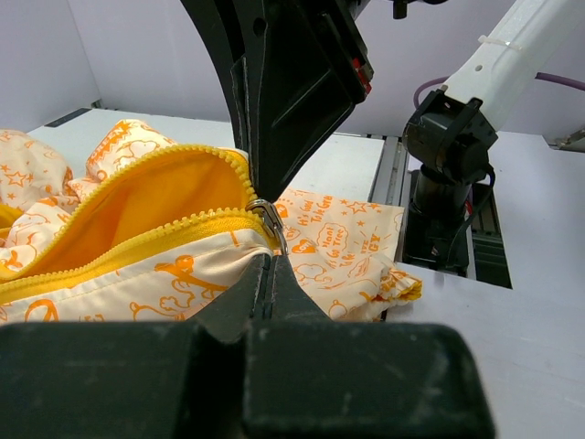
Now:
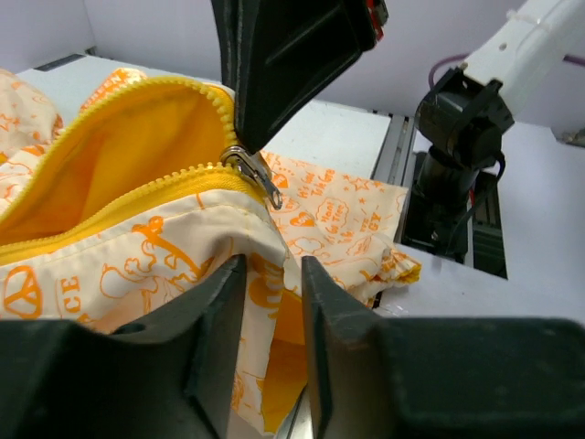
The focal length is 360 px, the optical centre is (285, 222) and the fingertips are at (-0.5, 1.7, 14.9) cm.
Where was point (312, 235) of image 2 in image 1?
[313, 261]
